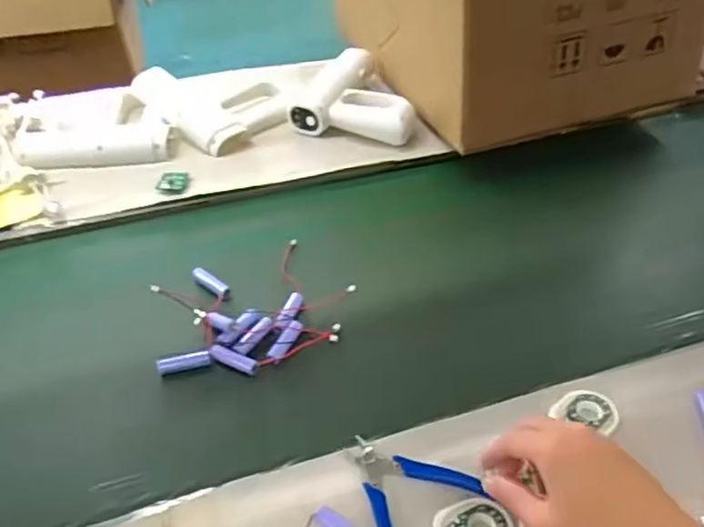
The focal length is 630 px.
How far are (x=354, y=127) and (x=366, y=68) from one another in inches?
6.06

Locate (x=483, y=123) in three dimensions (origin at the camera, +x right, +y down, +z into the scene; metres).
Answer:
(0.168, -0.180, 0.805)

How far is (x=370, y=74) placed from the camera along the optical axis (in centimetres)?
101.0

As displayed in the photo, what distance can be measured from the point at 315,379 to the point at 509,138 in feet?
1.41

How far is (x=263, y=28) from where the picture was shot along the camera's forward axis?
254.4 cm

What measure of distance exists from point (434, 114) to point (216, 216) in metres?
0.33

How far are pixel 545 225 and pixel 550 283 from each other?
0.309 ft

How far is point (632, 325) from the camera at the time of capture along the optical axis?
3.299 ft

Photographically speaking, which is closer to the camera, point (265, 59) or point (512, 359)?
point (512, 359)

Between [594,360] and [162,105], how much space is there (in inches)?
30.81

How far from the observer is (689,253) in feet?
5.64

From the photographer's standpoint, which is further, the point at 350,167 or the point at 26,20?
the point at 26,20

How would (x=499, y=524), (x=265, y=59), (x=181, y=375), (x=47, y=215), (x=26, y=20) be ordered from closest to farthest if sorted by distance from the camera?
(x=499, y=524), (x=181, y=375), (x=47, y=215), (x=26, y=20), (x=265, y=59)

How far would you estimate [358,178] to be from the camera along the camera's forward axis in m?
0.85

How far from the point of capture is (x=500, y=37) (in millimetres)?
746

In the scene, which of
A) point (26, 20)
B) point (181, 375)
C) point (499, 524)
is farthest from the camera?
point (26, 20)

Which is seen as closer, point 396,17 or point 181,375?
point 181,375

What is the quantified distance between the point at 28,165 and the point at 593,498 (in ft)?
2.58

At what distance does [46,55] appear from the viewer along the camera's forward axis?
4.868 feet

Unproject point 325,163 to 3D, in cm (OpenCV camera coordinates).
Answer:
(-3.7, -13.9, 87.1)

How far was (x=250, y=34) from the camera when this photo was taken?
2564 millimetres

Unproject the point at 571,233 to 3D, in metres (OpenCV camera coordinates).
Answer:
(0.338, -0.045, 0.965)

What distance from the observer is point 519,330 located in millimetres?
992
